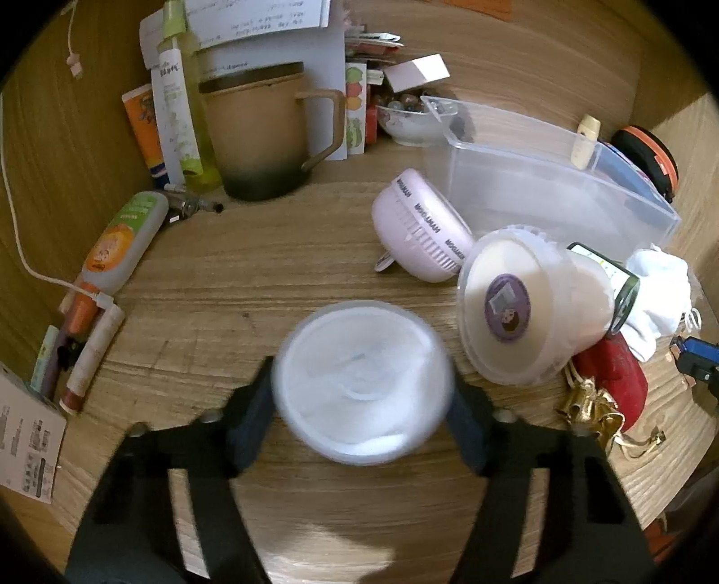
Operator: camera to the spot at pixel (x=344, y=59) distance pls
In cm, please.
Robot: 18.5 cm
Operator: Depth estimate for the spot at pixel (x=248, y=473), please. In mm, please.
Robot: 90 mm
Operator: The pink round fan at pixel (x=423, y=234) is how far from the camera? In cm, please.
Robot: 11.9 cm
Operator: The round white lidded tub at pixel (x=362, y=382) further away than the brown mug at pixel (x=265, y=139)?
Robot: no
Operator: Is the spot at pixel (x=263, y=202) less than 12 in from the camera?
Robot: yes
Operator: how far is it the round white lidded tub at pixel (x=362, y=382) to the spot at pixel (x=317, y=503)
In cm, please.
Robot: 5.6 cm
